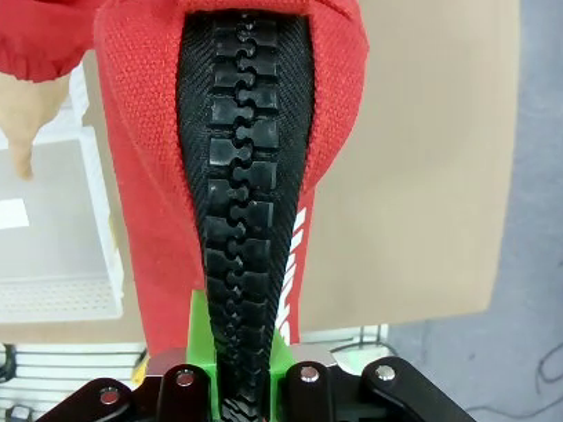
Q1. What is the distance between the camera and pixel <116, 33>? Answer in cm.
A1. 9.1 cm.

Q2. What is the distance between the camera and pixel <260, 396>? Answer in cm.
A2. 11.4 cm.

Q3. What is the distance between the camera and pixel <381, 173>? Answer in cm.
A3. 56.9 cm.

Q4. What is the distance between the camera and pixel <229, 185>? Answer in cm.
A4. 8.9 cm.

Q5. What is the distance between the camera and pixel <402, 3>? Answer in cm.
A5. 49.4 cm.

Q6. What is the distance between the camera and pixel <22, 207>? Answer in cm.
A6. 53.5 cm.

